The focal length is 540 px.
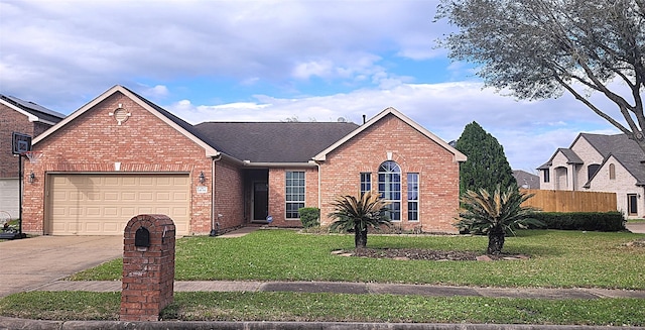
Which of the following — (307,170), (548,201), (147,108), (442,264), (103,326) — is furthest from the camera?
(548,201)

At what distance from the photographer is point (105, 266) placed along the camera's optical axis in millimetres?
11281

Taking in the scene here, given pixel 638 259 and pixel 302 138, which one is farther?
pixel 302 138

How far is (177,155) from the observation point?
768 inches

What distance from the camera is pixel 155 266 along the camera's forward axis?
6973 mm

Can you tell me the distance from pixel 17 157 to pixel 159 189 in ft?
44.6

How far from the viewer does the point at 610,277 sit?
33.9 feet

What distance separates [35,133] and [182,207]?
47.2 feet

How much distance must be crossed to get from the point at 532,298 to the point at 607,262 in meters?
5.29

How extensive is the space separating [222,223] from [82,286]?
11279mm

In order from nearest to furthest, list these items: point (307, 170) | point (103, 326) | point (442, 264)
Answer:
1. point (103, 326)
2. point (442, 264)
3. point (307, 170)

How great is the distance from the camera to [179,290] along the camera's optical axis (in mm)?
8734

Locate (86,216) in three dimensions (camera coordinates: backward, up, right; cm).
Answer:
(-1955, -188, -863)

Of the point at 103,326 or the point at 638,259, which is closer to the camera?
the point at 103,326

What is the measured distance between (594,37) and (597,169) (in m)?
36.2

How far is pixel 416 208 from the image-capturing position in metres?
21.0

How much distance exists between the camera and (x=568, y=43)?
16.6 m

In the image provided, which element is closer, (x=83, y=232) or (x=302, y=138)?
(x=83, y=232)

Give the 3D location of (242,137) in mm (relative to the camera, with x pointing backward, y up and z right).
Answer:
(-26500, 1347, -3965)

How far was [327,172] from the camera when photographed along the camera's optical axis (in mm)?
21125

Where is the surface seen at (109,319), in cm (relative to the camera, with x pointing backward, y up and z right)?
(-693, -200, -276)

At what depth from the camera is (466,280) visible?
385 inches

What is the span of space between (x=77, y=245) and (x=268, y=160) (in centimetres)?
968
